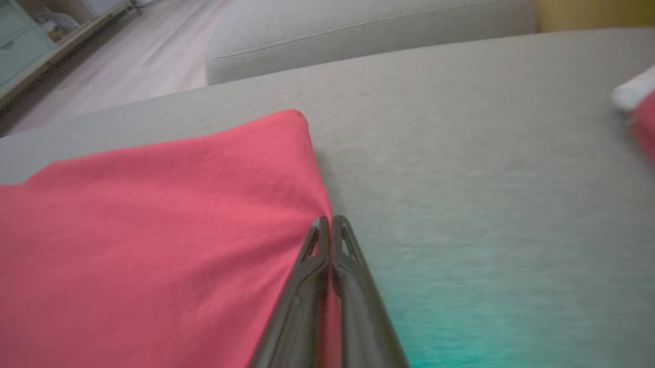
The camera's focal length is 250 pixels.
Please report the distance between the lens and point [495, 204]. 11 centimeters
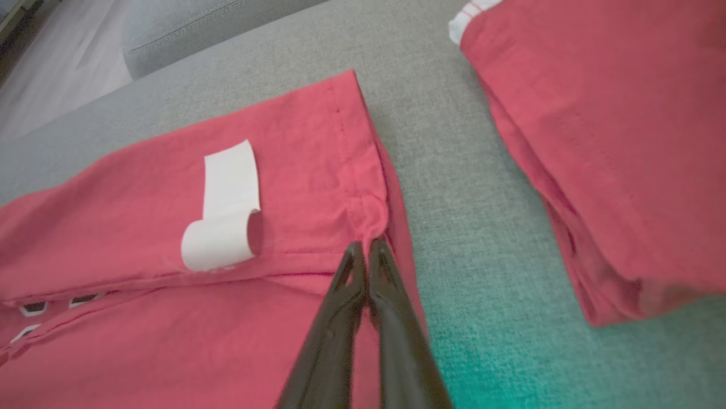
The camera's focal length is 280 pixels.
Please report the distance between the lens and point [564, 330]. 9 centimeters
